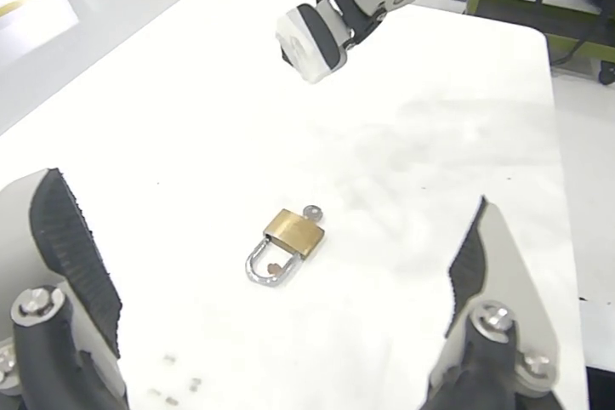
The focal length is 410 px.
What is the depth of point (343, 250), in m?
0.354
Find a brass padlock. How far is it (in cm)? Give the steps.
Location: (296, 232)
Edges: (266, 227), (302, 259)
Apparent size = √((302 - 266)² + (259 - 227)²) = 48 px
Real size ≈ 4.2 cm
Depth = focal length × real size / apparent size = 410 × 4.2 / 48 = 35.9 cm
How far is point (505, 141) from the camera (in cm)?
45.6
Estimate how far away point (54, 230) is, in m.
0.095
